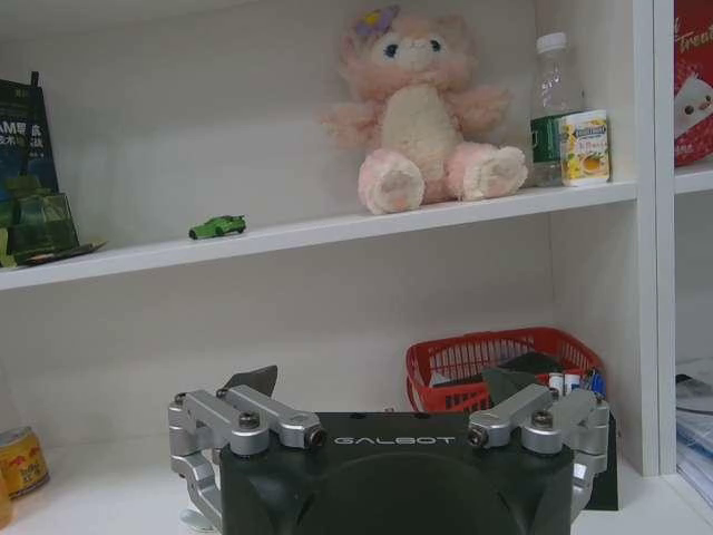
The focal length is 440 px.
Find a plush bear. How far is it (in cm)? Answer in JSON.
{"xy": [407, 66], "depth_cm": 55.2}
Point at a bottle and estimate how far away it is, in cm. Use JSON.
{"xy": [558, 95], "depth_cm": 52.5}
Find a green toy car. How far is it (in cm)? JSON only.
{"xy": [216, 227], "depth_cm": 54.1}
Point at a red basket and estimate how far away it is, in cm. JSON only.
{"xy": [461, 357], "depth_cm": 73.1}
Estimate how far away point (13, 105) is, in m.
0.63
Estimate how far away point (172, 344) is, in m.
0.75
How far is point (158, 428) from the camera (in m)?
0.78
